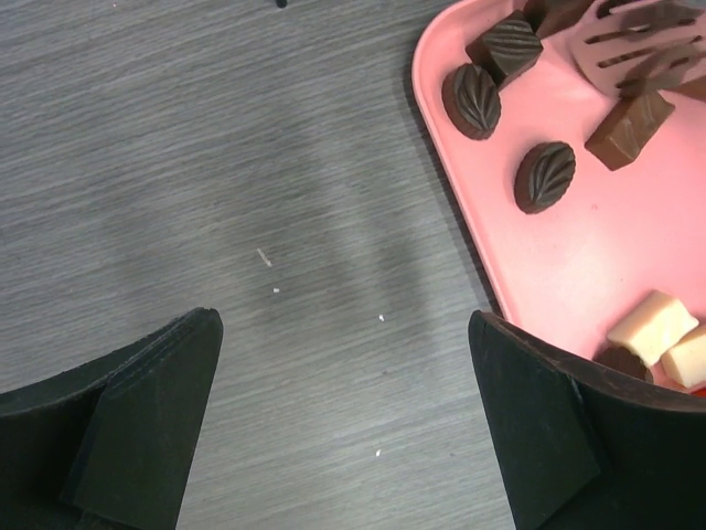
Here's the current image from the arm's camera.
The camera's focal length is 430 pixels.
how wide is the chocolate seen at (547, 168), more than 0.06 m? Nope
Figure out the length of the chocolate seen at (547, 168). 0.04 m
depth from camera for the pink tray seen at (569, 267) 0.22 m
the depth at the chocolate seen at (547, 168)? 0.20 m
